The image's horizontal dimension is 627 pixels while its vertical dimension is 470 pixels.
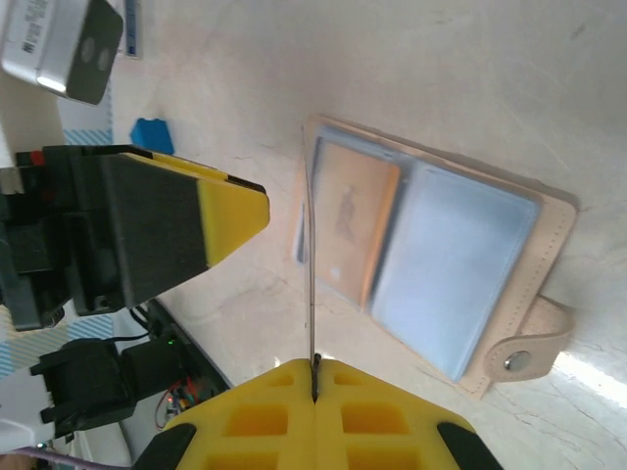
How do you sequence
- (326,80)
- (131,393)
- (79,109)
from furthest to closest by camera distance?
(79,109) → (131,393) → (326,80)

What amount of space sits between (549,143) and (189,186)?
142 mm

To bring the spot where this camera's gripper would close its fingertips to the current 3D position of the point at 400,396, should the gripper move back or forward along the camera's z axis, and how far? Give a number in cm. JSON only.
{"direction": "back", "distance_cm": 2.1}

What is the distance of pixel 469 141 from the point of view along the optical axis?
6.91 inches

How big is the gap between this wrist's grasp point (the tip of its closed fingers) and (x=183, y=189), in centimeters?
8.9

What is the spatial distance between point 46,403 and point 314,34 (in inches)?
15.63

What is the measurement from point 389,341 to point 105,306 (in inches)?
6.10

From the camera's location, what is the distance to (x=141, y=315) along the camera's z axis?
55.7cm

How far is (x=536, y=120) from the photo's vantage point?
6.07 inches

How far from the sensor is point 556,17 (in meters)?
0.14

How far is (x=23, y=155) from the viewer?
0.15 metres

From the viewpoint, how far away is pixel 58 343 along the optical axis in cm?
68.0

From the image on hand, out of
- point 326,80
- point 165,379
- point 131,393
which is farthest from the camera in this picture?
point 165,379

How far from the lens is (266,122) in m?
0.29

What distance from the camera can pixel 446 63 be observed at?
0.584 feet

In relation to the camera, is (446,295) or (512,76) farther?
(446,295)

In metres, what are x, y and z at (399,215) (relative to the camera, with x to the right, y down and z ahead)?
(0.047, -0.011, 0.201)

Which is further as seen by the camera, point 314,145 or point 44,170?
point 314,145

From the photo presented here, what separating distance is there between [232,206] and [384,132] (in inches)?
3.90

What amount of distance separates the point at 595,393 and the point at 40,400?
43.1cm

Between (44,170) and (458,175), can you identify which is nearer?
(44,170)

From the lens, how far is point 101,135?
614 mm

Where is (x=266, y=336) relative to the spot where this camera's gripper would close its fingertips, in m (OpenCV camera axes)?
(-0.038, 0.051, 0.239)

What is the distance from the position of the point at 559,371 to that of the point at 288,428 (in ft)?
0.49

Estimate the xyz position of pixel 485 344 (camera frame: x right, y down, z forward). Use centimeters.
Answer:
(8.5, 5.2, 18.4)

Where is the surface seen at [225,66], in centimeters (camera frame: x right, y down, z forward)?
(-6.8, -14.0, 31.5)

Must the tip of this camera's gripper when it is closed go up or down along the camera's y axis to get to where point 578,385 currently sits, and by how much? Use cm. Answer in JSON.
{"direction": "down", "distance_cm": 2.7}
